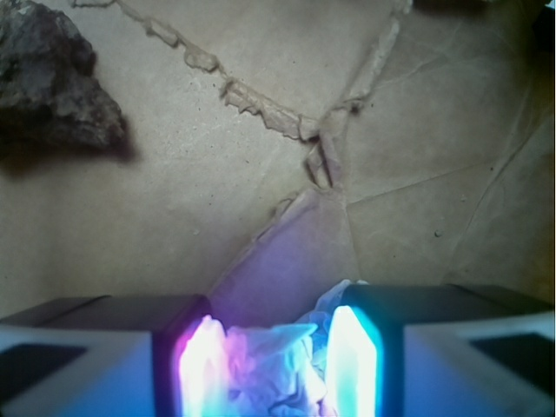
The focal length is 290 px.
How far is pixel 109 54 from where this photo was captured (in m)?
0.065

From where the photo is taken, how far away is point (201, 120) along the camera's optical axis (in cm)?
6.9

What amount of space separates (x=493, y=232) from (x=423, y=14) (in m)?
0.061

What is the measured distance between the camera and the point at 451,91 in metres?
0.072

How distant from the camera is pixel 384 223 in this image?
75 mm

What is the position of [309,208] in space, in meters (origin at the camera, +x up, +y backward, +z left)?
(0.001, -0.072, -0.011)

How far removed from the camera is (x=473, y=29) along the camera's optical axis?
69mm

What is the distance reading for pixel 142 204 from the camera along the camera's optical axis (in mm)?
68

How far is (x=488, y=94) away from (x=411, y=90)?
0.024m

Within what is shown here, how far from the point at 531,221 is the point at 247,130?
0.274 feet

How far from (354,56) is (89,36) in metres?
0.066

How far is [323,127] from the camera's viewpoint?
0.233 ft

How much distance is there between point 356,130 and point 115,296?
0.072 m

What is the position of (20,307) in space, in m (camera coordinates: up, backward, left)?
(-0.024, -0.067, 0.062)

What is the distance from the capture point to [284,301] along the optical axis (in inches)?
2.89

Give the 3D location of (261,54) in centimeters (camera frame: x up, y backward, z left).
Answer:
(3.9, -6.9, 0.1)

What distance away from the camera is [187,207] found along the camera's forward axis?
0.228ft
